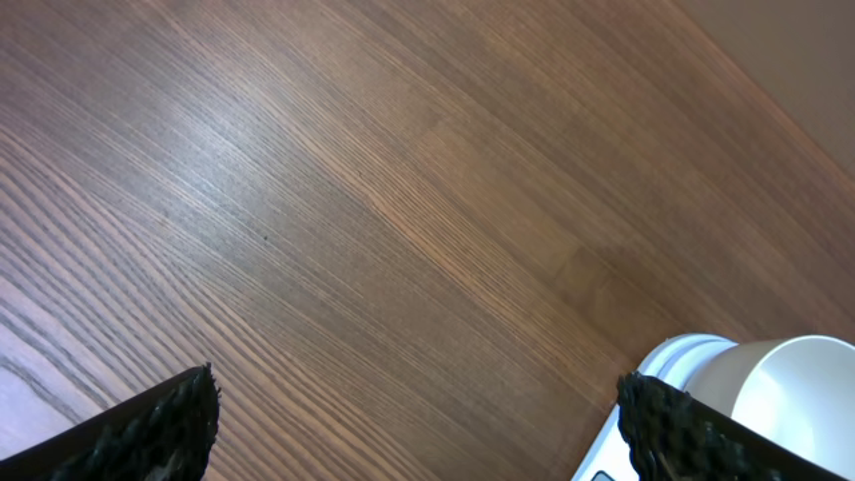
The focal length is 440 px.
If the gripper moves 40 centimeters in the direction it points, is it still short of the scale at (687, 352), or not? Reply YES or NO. NO
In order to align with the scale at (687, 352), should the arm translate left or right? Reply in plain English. Right, that's it.
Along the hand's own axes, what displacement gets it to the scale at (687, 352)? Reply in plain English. Move 21.2 centimeters right, 16.4 centimeters down and 20.6 centimeters forward.
